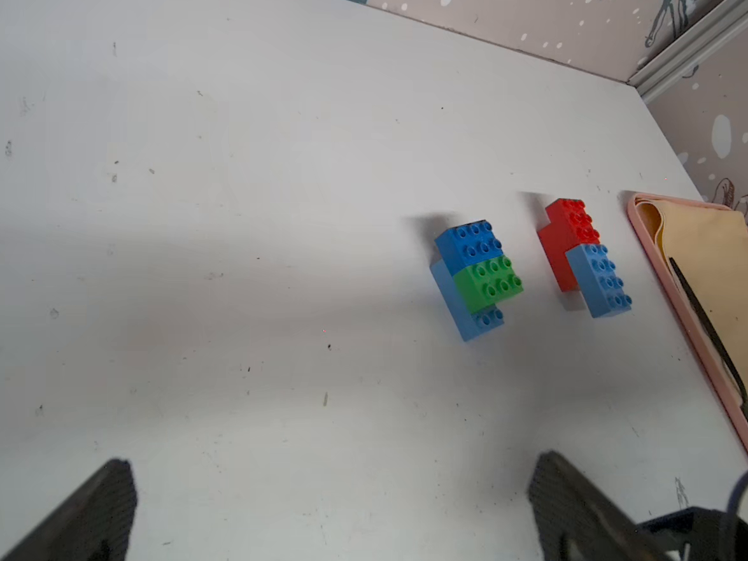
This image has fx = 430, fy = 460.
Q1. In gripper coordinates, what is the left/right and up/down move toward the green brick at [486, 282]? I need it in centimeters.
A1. 12.4 cm to the right, then 9.8 cm down

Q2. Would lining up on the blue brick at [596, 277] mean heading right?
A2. yes

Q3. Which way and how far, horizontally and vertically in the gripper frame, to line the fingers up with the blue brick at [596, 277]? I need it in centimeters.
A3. 24.7 cm to the right, then 12.6 cm down

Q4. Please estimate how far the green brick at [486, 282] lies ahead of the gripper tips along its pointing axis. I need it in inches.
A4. about 8.7 in

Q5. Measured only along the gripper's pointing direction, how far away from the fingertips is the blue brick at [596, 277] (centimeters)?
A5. about 27.2 cm

